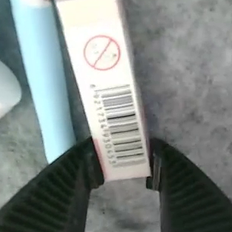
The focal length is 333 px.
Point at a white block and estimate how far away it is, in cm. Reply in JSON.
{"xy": [108, 104], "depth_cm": 9.9}
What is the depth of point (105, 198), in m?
0.131
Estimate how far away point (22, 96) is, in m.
0.114
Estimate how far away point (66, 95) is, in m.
0.110
